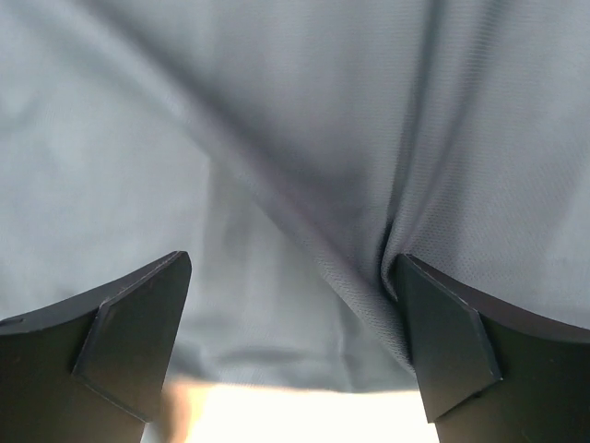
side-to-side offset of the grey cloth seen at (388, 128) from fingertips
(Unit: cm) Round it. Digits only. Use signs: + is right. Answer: +4
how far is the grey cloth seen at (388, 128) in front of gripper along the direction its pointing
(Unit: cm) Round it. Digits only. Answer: 3
